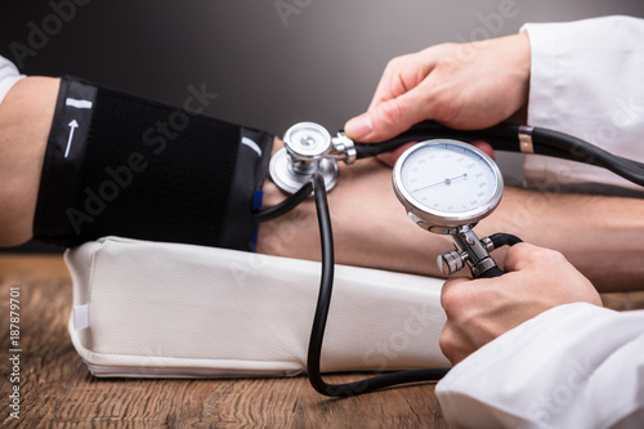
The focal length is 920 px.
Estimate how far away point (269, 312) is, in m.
0.582
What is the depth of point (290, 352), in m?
0.586
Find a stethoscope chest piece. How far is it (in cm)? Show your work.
Location: (304, 157)
Opposite edges: (278, 186), (327, 132)
Size in pixels = √((327 − 278)² + (186 − 132)²) = 73 px
Actual size ≈ 4.8 cm
Depth = focal length × actual size / size in pixels = 920 × 4.8 / 73 = 60.5 cm
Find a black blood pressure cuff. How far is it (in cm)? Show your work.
Location: (147, 170)
Opposite edges: (44, 160), (260, 181)
Size in pixels = √((260 − 44)² + (181 − 160)²) = 217 px
Actual size ≈ 13.9 cm
Depth = focal length × actual size / size in pixels = 920 × 13.9 / 217 = 58.9 cm
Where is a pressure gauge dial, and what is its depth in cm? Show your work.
Location: (447, 184)
Opposite edges: (393, 177), (501, 192)
Size in pixels = √((501 − 393)² + (192 − 177)²) = 109 px
Actual size ≈ 6.1 cm
Depth = focal length × actual size / size in pixels = 920 × 6.1 / 109 = 51.5 cm
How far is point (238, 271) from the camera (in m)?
0.578
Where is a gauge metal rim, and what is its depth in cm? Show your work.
Location: (439, 214)
Opposite edges: (393, 182), (500, 200)
Size in pixels = √((500 − 393)² + (200 − 182)²) = 109 px
Actual size ≈ 5.9 cm
Depth = focal length × actual size / size in pixels = 920 × 5.9 / 109 = 49.8 cm
